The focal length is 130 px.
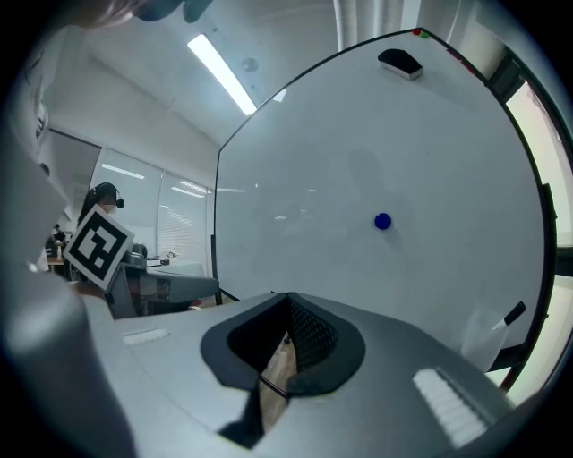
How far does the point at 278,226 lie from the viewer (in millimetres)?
396

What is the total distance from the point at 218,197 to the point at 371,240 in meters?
0.75

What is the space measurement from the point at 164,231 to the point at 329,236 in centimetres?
264.9

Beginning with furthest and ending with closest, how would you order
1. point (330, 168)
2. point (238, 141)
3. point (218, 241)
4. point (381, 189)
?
point (218, 241) > point (238, 141) > point (330, 168) > point (381, 189)

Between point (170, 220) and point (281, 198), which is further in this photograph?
point (170, 220)

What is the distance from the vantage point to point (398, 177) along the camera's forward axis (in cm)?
20.1

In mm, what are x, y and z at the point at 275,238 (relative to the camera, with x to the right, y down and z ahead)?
(-38, 36, 405)

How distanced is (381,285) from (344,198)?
192 millimetres

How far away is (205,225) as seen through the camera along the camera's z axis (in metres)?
2.61

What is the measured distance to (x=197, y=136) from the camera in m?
2.13

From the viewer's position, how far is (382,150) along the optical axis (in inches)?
8.53

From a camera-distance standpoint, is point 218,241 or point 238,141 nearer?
point 238,141

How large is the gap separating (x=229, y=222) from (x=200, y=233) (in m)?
2.42

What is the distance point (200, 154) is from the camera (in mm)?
2317

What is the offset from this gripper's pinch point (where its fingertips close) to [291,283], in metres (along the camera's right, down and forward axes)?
(0.016, 0.105, 0.253)

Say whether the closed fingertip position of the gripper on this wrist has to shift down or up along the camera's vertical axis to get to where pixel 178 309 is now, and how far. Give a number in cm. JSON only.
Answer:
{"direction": "down", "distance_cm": 6.7}

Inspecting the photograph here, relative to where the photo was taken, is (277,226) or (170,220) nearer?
(277,226)

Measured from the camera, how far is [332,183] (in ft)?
0.95

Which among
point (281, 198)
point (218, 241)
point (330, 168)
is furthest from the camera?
point (218, 241)

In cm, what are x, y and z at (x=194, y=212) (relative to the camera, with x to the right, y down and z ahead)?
(-186.1, -27.9, 238.3)

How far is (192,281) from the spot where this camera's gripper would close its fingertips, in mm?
113

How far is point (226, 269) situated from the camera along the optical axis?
629 millimetres

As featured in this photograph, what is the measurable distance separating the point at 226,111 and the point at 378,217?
2.82 meters

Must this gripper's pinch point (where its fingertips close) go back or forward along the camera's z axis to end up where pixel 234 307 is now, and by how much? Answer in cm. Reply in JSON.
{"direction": "back", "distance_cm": 3.1}

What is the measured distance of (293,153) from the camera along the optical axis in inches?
14.51

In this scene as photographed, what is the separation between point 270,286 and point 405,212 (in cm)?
40.6

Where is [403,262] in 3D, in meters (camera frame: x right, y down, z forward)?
(0.205, 0.064, 0.194)
